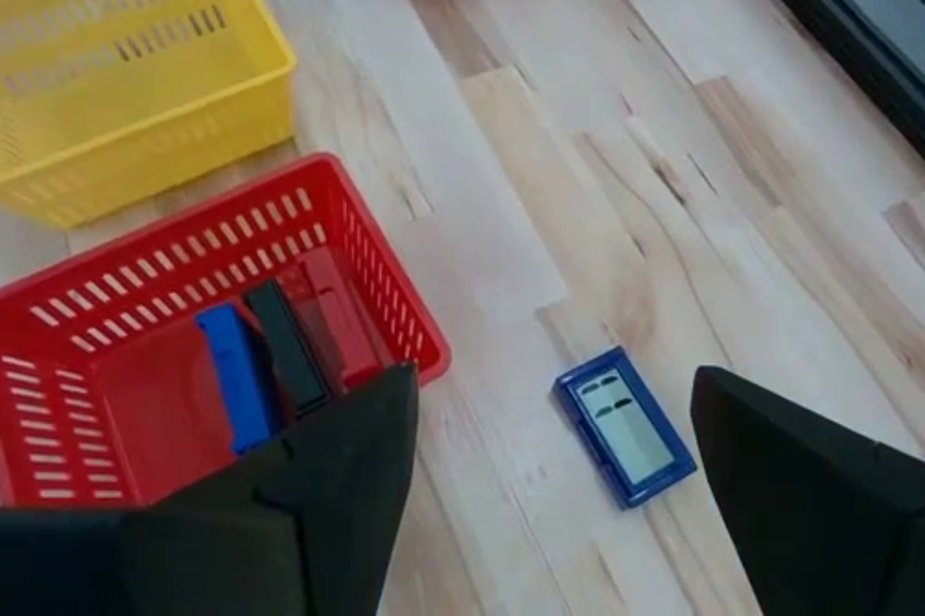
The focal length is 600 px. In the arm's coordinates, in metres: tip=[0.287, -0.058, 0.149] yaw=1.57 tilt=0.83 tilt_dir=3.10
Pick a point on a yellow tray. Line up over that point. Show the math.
Yellow tray: at (102, 74)
Going straight down, the gripper lands at: (509, 505)
Error right in the picture: about -0.228 m
Error up in the picture: about 0.223 m
Picture right, in the arm's axes = (cos(yaw), sin(yaw)) = (cos(1.57), sin(1.57)) = (0.001, 1.000)
Picture up, in the arm's axes = (-sin(yaw), cos(yaw)) = (-1.000, 0.001)
Move = error right * picture right + error up * picture up = -0.228 * (0.001, 1.000) + 0.223 * (-1.000, 0.001) = (-0.223, -0.228) m
Target = tip + move = (0.287, -0.058) + (-0.223, -0.228) = (0.064, -0.286) m
Distance to move = sqrt((-0.223)^2 + (-0.228)^2) = 0.319 m
Lined up already (within 0.02 m)? 0.319 >= 0.02, so no
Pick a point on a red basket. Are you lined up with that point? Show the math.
Red basket: at (89, 367)
Going straight down, the gripper lands at: (509, 505)
Error right in the picture: about -0.188 m
Error up in the picture: about 0.055 m
Picture right, in the arm's axes = (cos(yaw), sin(yaw)) = (cos(1.57), sin(1.57)) = (0.001, 1.000)
Picture up, in the arm's axes = (-sin(yaw), cos(yaw)) = (-1.000, 0.001)
Move = error right * picture right + error up * picture up = -0.188 * (0.001, 1.000) + 0.055 * (-1.000, 0.001) = (-0.055, -0.188) m
Target = tip + move = (0.287, -0.058) + (-0.055, -0.188) = (0.232, -0.246) m
Distance to move = sqrt((-0.055)^2 + (-0.188)^2) = 0.196 m
Lined up (within 0.02 m)? 0.196 >= 0.02, so no
